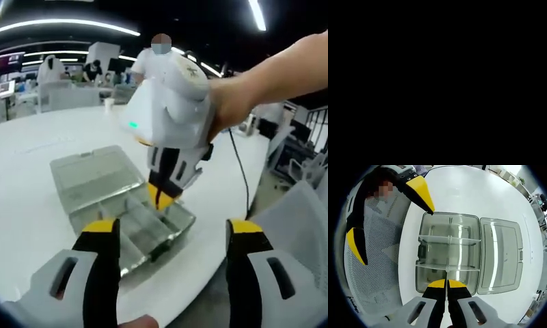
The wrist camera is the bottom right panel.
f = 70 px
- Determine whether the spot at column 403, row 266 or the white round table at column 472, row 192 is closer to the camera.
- the spot at column 403, row 266
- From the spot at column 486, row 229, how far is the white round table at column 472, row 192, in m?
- 0.186 m
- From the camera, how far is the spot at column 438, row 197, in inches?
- 7.7 in
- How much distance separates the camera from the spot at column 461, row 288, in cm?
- 7.5 cm
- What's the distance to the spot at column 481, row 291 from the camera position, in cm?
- 11.1 cm
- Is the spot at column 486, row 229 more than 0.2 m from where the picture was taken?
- no
